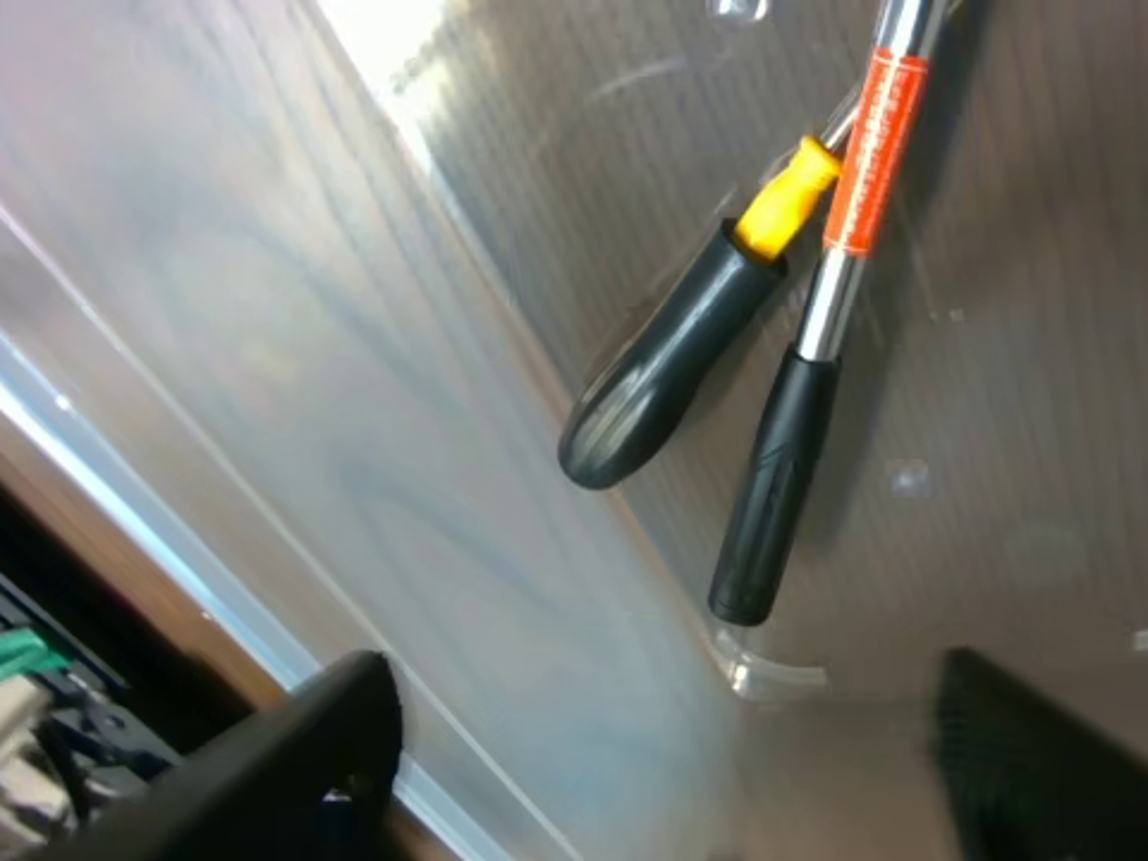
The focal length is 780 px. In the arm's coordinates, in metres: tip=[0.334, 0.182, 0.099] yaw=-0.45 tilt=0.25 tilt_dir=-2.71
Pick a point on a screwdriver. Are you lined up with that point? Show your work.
Screwdriver: at (795, 419)
Where the gripper would land: (722, 343)
Offset right in the image ≈ 0.017 m
Offset up in the image ≈ -0.017 m
Image right, in the arm's axes = (cos(yaw), sin(yaw)) = (cos(-0.45), sin(-0.45)) = (0.900, -0.435)
Image up, in the arm's axes = (-sin(yaw), cos(yaw)) = (0.435, 0.900)
Move = offset right × image right + offset up × image up = 0.017 × (0.900, -0.435) + (-0.017) × (0.435, 0.900) = (0.008, -0.023) m
New position = tip + move = (0.334, 0.182) + (0.008, -0.023) = (0.342, 0.159) m
Length of the move = √(0.008² + (-0.023)²) = 0.024 m
Lined up (within 0.02 m)? 0.024 ≥ 0.02, so no
